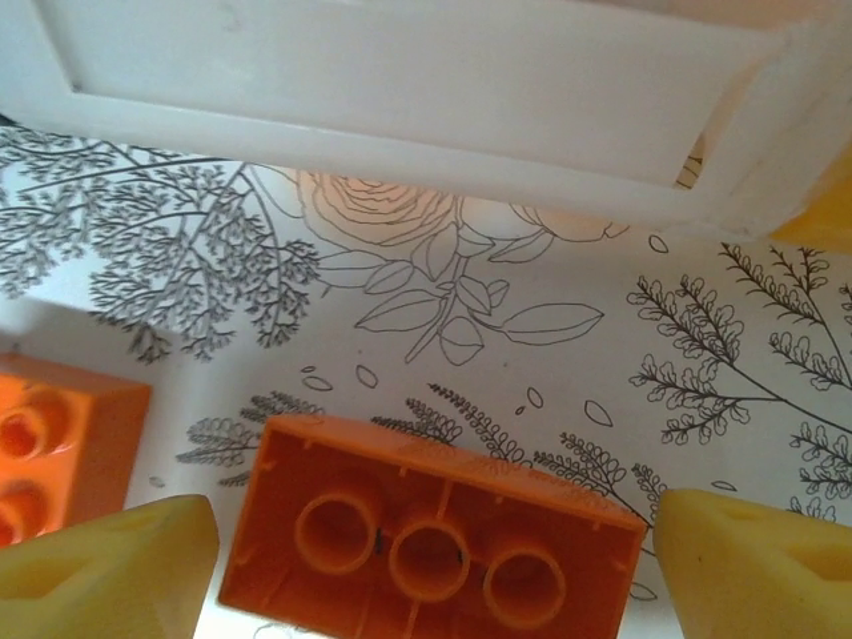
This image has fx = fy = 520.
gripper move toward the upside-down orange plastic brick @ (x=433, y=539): left by 0.1 cm, then down by 0.2 cm, then back by 0.4 cm
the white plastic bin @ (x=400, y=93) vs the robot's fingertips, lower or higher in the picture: higher
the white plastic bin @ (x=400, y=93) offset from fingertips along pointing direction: 0.9 cm
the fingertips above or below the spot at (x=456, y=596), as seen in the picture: above
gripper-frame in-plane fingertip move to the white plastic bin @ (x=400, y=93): left by 0.5 cm, then up by 7.0 cm
